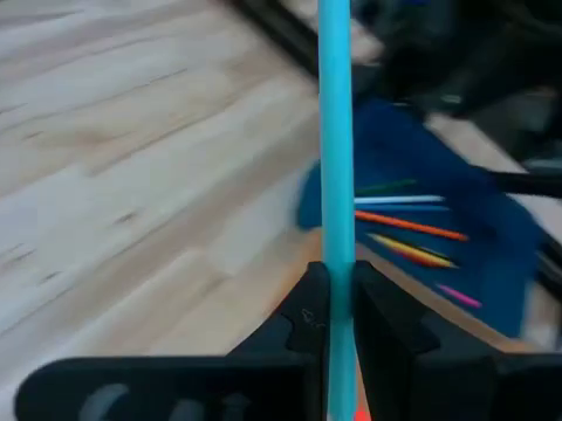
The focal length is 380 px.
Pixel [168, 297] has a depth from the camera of 32.6 cm.
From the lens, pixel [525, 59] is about 24.4 cm away.
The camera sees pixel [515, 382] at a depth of 3.4 cm.
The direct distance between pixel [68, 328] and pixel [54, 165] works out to 15.1 cm.
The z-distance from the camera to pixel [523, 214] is 43.5 cm.
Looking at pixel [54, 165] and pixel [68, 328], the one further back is pixel [54, 165].
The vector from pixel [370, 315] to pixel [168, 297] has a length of 27.7 cm.
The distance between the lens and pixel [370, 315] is 7.8 cm.
